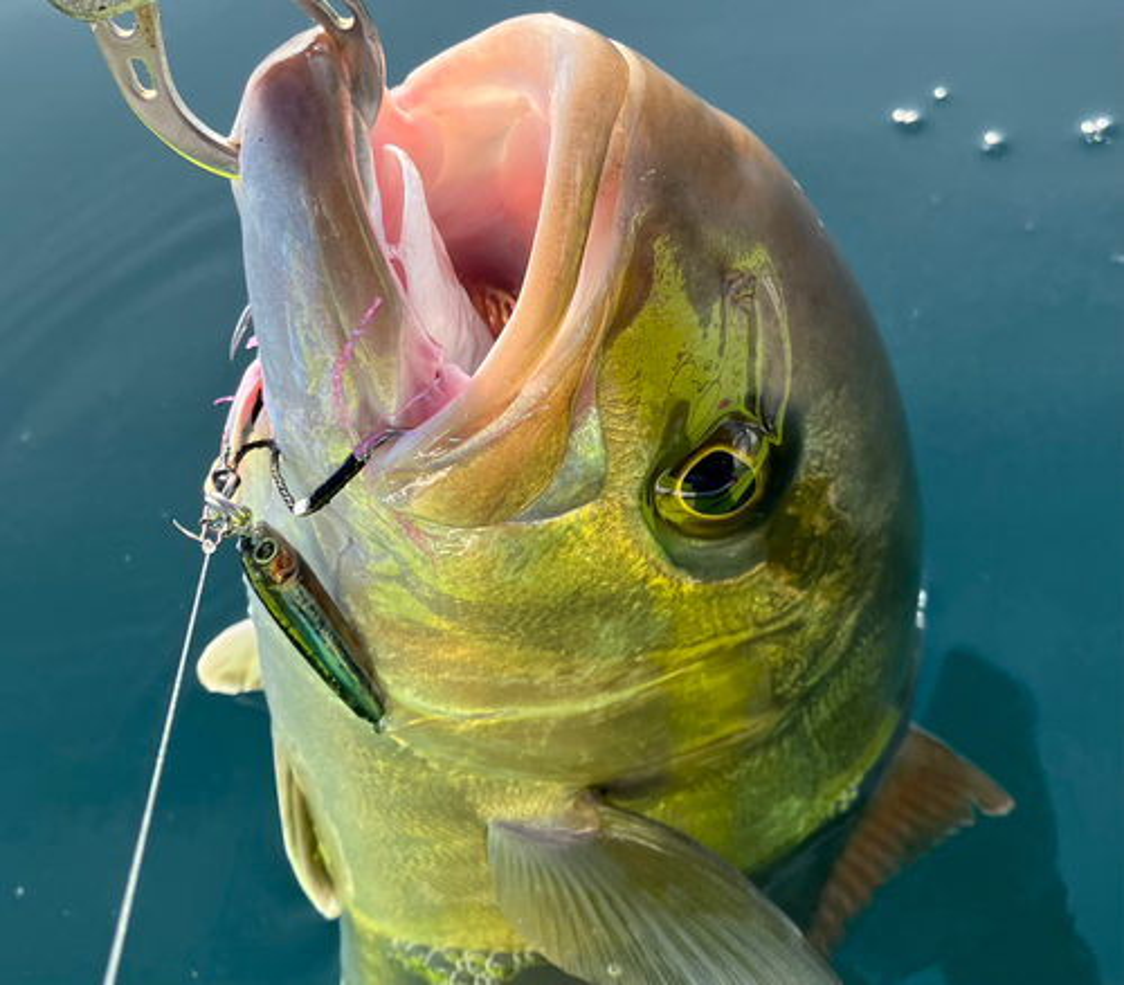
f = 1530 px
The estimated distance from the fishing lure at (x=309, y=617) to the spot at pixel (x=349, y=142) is 5.1 inches.
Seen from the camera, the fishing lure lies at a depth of 16.3 inches.
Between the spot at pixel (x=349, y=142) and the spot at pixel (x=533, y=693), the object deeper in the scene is the spot at pixel (x=533, y=693).
